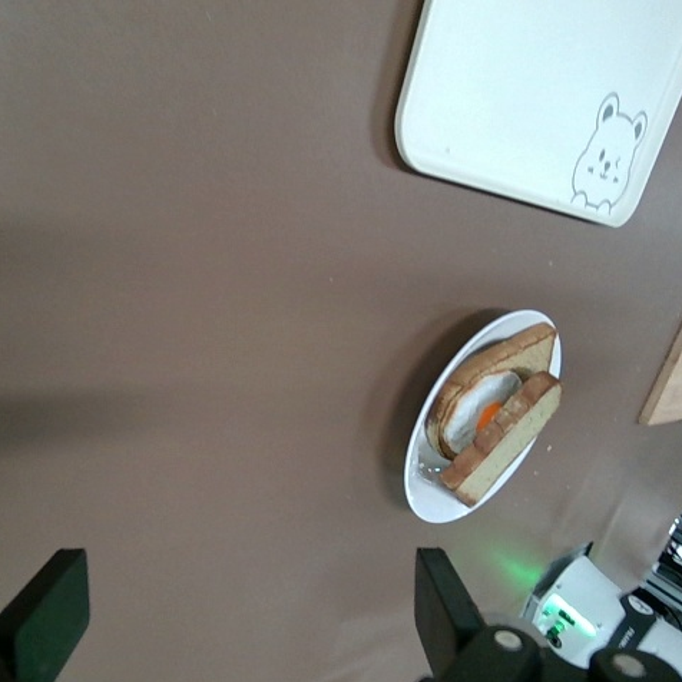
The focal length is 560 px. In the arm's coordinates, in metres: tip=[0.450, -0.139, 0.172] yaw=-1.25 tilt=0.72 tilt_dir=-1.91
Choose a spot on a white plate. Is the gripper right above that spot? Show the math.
White plate: at (434, 505)
Where the gripper would land: (78, 342)
Offset right in the image ≈ 0.278 m
Offset up in the image ≈ -0.252 m
Image right, in the arm's axes = (cos(yaw), sin(yaw)) = (cos(-1.25), sin(-1.25)) = (0.315, -0.949)
Image up, in the arm's axes = (-sin(yaw), cos(yaw)) = (0.949, 0.315)
Move = offset right × image right + offset up × image up = 0.278 × (0.315, -0.949) + (-0.252) × (0.949, 0.315) = (-0.152, -0.343) m
Target = tip + move = (0.450, -0.139) + (-0.152, -0.343) = (0.298, -0.482) m
Length of the move = √((-0.152)² + (-0.343)²) = 0.375 m
Lined up (within 0.02 m)? 0.375 ≥ 0.02, so no
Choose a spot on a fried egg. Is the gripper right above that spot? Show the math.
Fried egg: at (476, 404)
Where the gripper would land: (78, 342)
Offset right in the image ≈ 0.302 m
Offset up in the image ≈ -0.143 m
Image right, in the arm's axes = (cos(yaw), sin(yaw)) = (cos(-1.25), sin(-1.25)) = (0.315, -0.949)
Image up, in the arm's axes = (-sin(yaw), cos(yaw)) = (0.949, 0.315)
Move = offset right × image right + offset up × image up = 0.302 × (0.315, -0.949) + (-0.143) × (0.949, 0.315) = (-0.041, -0.332) m
Target = tip + move = (0.450, -0.139) + (-0.041, -0.332) = (0.409, -0.471) m
Length of the move = √((-0.041)² + (-0.332)²) = 0.335 m
Lined up (within 0.02 m)? 0.335 ≥ 0.02, so no
